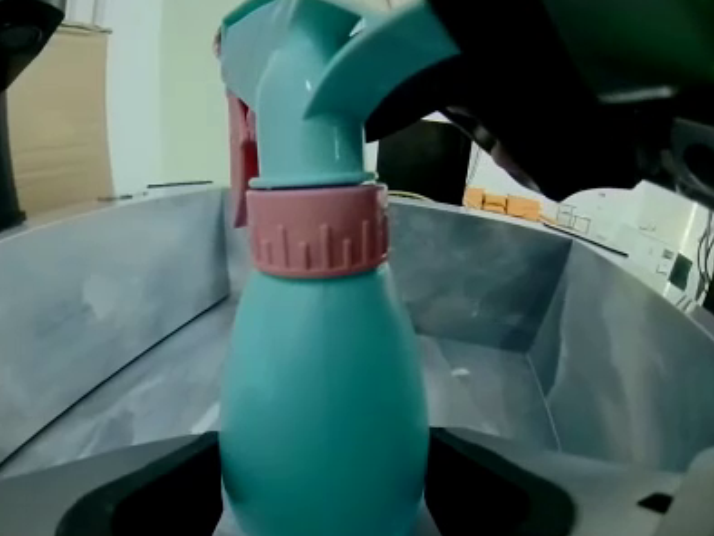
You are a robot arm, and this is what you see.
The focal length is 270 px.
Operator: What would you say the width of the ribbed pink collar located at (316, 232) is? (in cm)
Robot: 1.6 centimeters.
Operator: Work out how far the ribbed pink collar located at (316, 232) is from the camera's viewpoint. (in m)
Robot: 0.048 meters.
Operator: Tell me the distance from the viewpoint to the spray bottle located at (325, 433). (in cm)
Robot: 5.2 centimeters.
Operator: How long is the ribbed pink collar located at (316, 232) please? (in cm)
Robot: 2.8 centimeters.
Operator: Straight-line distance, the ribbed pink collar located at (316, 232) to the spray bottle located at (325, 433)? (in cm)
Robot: 4.0 centimeters.
